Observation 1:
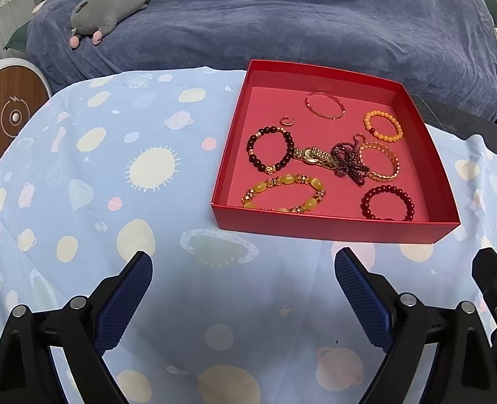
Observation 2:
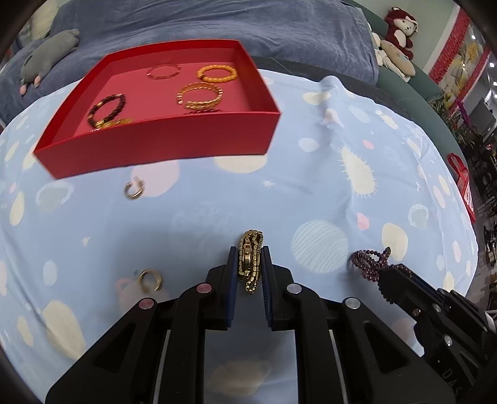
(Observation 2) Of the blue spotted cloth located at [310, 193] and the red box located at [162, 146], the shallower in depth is the red box.
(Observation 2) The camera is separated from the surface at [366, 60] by 75 cm.
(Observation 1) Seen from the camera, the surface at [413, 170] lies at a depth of 26 cm.
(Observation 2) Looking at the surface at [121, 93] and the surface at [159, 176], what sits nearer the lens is the surface at [159, 176].
